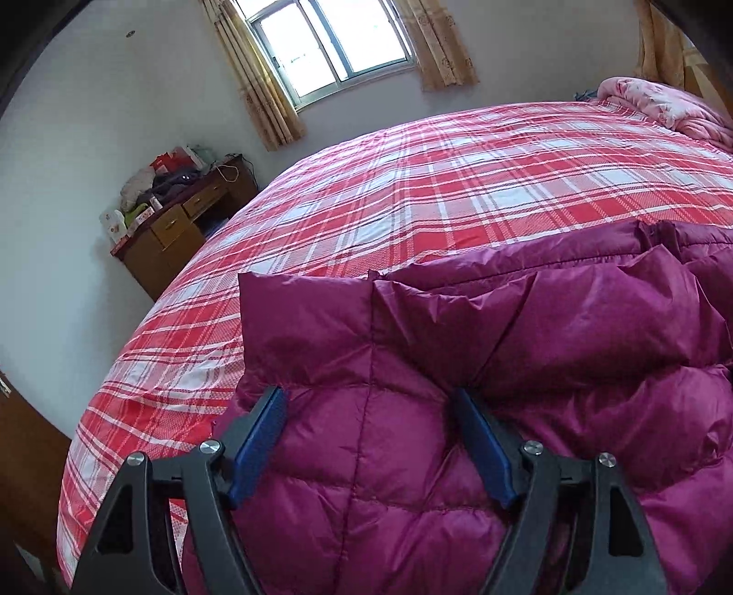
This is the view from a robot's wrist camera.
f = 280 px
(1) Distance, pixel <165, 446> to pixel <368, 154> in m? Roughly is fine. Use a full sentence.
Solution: The distance from pixel <165, 446> to pixel <368, 154> is 0.75 metres.
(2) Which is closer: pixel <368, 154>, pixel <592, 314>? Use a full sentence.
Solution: Weighing pixel <368, 154> against pixel <592, 314> for camera distance, the nearer is pixel <592, 314>.
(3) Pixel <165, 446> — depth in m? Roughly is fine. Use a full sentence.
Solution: The camera sees pixel <165, 446> at a depth of 0.18 metres.
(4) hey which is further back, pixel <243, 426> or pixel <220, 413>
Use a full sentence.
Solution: Out of pixel <243, 426> and pixel <220, 413>, the one further from the camera is pixel <220, 413>.
